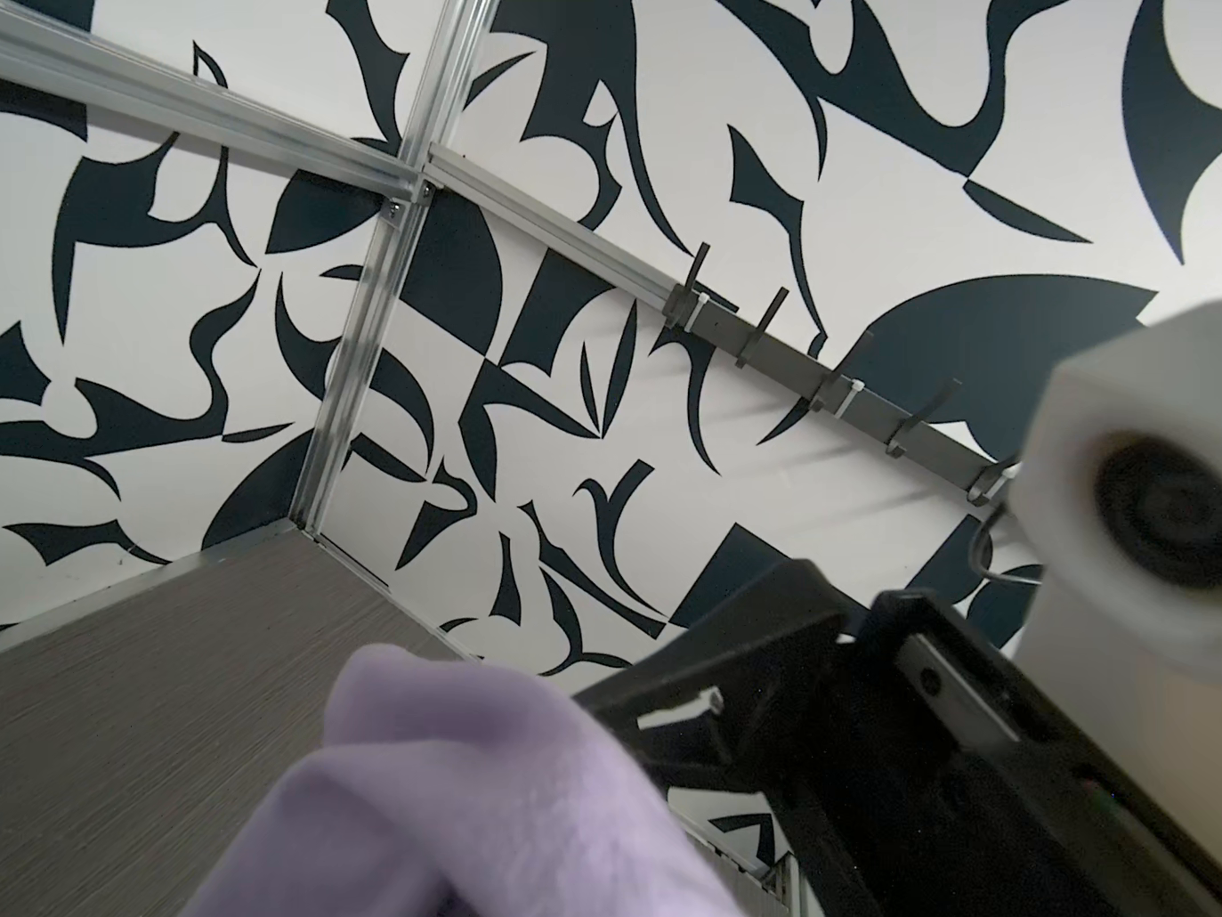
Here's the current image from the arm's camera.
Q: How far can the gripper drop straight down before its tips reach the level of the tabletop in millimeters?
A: 383 mm
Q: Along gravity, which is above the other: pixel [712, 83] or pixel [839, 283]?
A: pixel [712, 83]
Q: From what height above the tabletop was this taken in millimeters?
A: 463 mm
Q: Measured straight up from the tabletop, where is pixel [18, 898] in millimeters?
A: 0 mm
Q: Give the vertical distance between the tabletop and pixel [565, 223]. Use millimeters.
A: 447 mm
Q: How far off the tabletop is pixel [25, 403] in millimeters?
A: 180 mm
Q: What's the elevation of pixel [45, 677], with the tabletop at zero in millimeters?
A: 0 mm
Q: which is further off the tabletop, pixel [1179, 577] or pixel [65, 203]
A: pixel [1179, 577]
